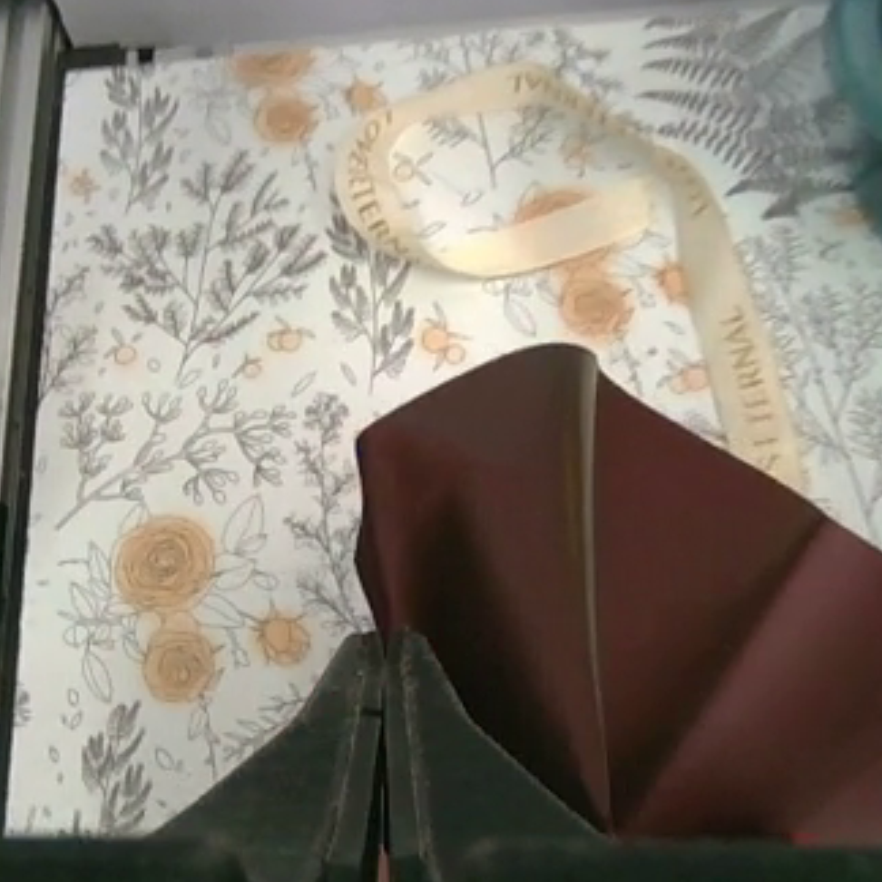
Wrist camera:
Taking the gripper as zero, is the beige ribbon at (741,368)'s sideways error toward the camera's right or left? -> Right.
Which way should the gripper drift, right or left, to steer clear of the beige ribbon at (741,368)? -> Left.
